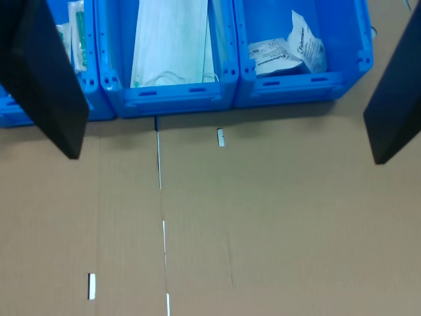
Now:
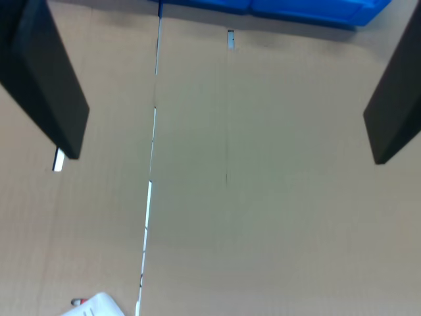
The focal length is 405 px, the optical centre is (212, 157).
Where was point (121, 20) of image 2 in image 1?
[124, 142]
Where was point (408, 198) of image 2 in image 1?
[401, 262]
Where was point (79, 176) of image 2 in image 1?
[110, 299]
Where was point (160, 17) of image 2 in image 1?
[157, 131]
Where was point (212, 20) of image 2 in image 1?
[202, 122]
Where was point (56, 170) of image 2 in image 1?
[91, 298]
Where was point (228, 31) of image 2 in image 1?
[217, 129]
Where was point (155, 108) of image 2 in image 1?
[164, 220]
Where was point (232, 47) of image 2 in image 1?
[223, 142]
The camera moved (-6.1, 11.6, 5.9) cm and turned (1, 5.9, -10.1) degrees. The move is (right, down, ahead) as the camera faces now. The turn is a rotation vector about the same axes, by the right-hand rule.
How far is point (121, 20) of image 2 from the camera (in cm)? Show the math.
In image 1: (124, 142)
Lens distortion: small
Corrected for the turn = (124, 142) rotated by (-1, -5.9, 10.1) degrees = (83, 129)
Disparity in y = 129 - 20 = 109 px
Pixels from centre = 129 - 157 = -28 px
Depth = (focal length · move down - pixels from centre · move ahead) / disparity = (405 · 11.6 - (-28) · 5.9) / 109 = (4698 - (-165.2)) / 109 = 4863.2 / 109 = 44.6 cm
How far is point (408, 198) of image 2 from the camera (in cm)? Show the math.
In image 1: (401, 262)
Lens distortion: small
Corrected for the turn = (401, 262) rotated by (-1, -5.9, 10.1) degrees = (333, 292)
Disparity in y = 292 - 198 = 94 px
Pixels from centre = 292 - 157 = 135 px
Depth = (focal length · move down - pixels from centre · move ahead) / disparity = (405 · 11.6 - 135 · 5.9) / 94 = (4698 - 796.5) / 94 = 3901.5 / 94 = 41.5 cm
